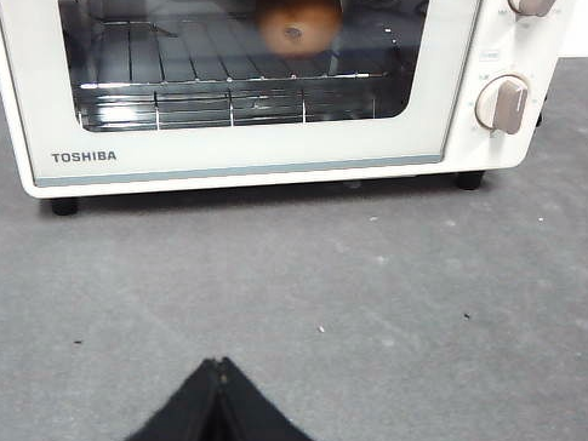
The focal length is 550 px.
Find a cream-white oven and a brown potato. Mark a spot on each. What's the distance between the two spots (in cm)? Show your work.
Cream-white oven: at (292, 93), depth ≈ 36.6 cm
Brown potato: at (300, 22), depth ≈ 34.1 cm
Offset across the image ≈ 3.6 cm
Depth offset = 36.6 − 34.1 = 2.5 cm
Total distance = √(offset across the image² + depth offset²) = √(3.6² + 2.5²) = 4.4 cm
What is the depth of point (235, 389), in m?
0.111
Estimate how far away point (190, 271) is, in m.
0.350
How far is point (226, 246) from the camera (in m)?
0.375
